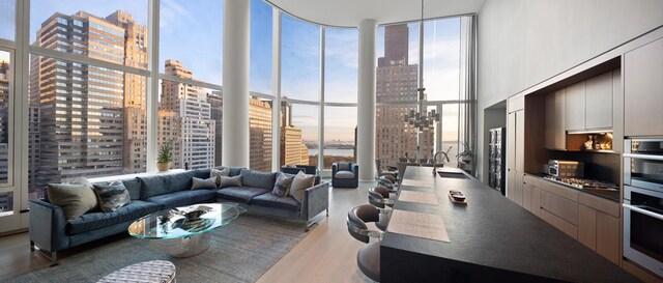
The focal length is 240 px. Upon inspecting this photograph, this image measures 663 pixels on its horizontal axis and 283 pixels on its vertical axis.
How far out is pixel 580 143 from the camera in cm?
332

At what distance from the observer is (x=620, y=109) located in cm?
220

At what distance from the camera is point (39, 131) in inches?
141

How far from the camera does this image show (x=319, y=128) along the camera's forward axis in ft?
25.7

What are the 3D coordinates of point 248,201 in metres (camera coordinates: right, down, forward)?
(-1.41, 1.01, 4.01)

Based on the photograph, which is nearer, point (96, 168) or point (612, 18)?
point (612, 18)

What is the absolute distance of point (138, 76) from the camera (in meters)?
4.60

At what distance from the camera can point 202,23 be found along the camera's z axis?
5566 mm

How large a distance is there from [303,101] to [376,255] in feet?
21.0

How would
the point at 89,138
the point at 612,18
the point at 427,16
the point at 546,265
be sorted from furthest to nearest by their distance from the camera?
the point at 427,16
the point at 89,138
the point at 612,18
the point at 546,265

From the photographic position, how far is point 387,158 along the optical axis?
25.7ft

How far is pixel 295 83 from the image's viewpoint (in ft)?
24.5

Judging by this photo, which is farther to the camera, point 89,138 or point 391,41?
point 391,41

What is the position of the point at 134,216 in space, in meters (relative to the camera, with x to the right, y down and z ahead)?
(-2.65, 1.00, 3.20)

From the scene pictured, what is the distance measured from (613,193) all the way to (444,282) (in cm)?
280

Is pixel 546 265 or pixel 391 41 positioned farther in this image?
pixel 391 41

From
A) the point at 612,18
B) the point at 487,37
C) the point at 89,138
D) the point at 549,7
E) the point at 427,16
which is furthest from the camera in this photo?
the point at 427,16

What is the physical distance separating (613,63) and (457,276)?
3021 mm

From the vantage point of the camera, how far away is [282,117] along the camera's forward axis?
7227 mm

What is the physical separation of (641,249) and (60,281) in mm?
5048

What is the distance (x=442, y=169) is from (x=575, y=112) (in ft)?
5.96

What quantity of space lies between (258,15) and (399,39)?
4344mm

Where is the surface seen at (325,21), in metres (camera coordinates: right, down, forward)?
(-0.18, -3.72, 7.36)
